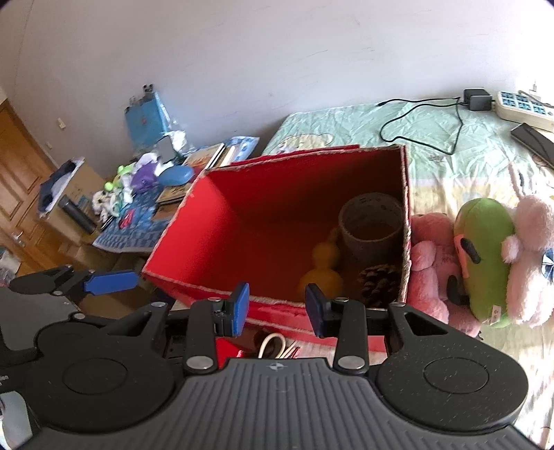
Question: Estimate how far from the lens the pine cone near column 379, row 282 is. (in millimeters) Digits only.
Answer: 251

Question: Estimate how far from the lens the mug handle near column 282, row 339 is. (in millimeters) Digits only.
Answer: 259

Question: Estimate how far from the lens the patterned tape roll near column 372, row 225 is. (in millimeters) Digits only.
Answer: 353

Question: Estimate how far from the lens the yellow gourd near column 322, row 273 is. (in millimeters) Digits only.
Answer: 283

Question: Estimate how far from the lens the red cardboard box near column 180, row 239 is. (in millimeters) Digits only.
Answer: 345

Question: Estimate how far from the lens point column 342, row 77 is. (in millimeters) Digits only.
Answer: 562

